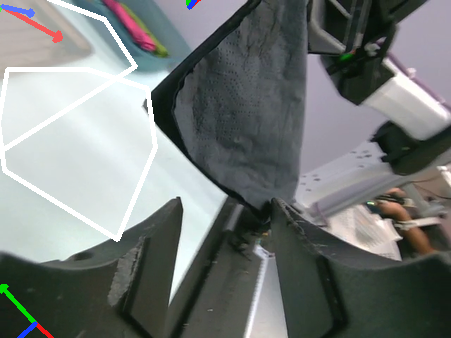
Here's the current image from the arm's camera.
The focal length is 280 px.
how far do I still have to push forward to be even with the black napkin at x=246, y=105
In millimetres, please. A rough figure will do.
32 millimeters
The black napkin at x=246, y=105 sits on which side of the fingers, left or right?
right
